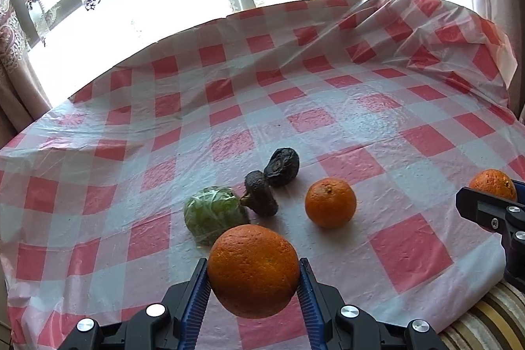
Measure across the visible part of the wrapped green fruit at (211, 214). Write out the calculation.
True size ≈ 5.3 cm
Edges: (188, 228), (239, 198)
Size in the image = √((239 - 188)² + (228 - 198)²) = 59 px
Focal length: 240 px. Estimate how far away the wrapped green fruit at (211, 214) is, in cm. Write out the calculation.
Depth = focal length · true size / size in the image = 240 · 5.3 / 59 = 21.6 cm
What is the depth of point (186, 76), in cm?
47.1
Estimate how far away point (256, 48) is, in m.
0.464
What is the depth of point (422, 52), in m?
0.332
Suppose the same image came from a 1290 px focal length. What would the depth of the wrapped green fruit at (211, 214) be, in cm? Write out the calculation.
Depth = focal length · true size / size in the image = 1290 · 5.3 / 59 = 115.9 cm
